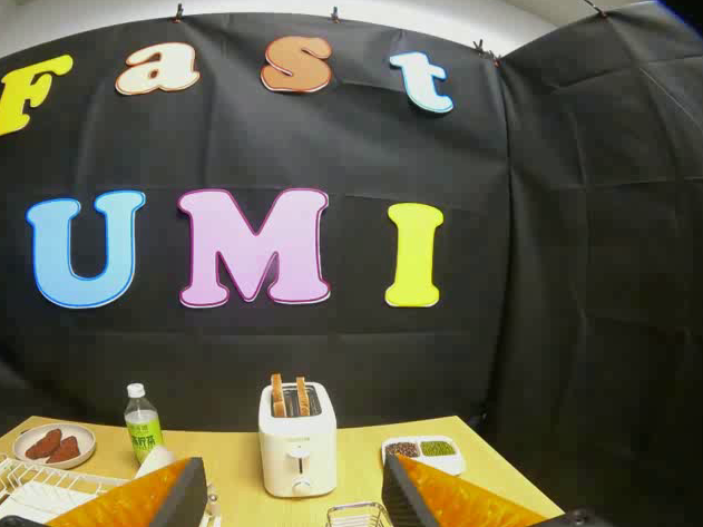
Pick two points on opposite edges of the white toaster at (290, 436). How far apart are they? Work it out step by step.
Physical size ≈ 11.8 cm
Edges: (259, 436), (337, 436)
Apparent size = 337 − 259 = 78 px
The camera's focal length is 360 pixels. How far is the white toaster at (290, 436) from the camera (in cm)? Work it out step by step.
Distance = focal length × physical size / apparent size = 360 × 11.8 / 78 = 54.5 cm
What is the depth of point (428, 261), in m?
0.930
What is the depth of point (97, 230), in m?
0.746
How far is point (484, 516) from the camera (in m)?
0.085
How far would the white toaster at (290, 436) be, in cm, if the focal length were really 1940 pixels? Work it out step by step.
Distance = focal length × physical size / apparent size = 1940 × 11.8 / 78 = 293.5 cm
